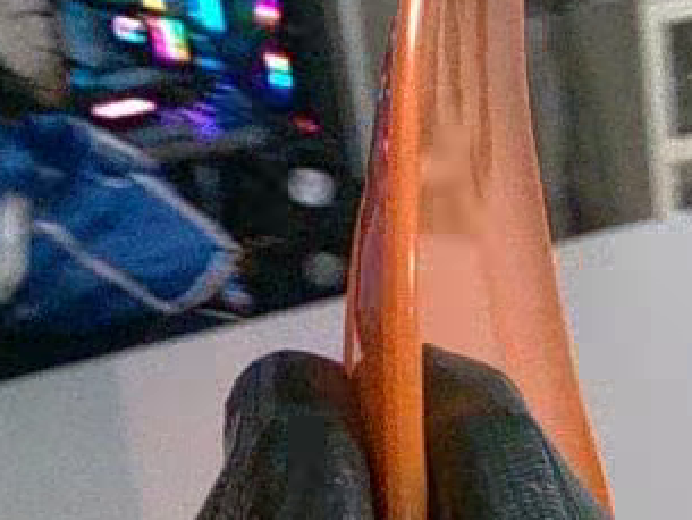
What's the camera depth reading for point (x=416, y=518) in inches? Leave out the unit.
2.7
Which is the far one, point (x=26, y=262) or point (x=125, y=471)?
point (x=26, y=262)
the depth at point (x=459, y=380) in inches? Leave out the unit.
3.1
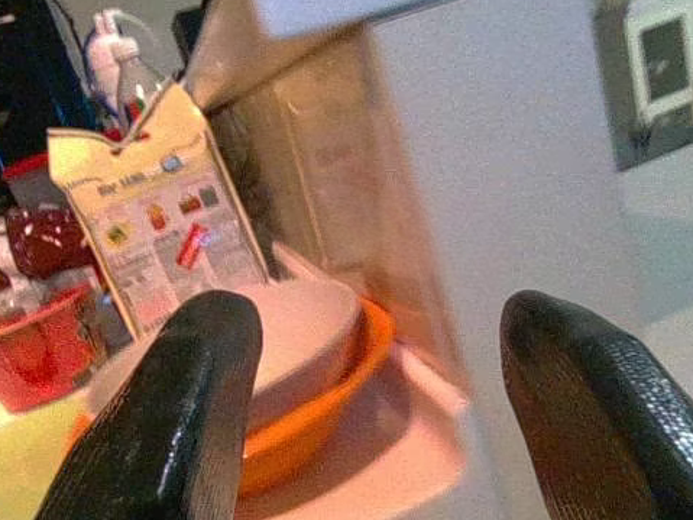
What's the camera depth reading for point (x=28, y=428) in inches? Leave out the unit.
17.8
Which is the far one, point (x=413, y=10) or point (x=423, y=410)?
point (x=423, y=410)
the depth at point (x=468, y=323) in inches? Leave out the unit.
9.8
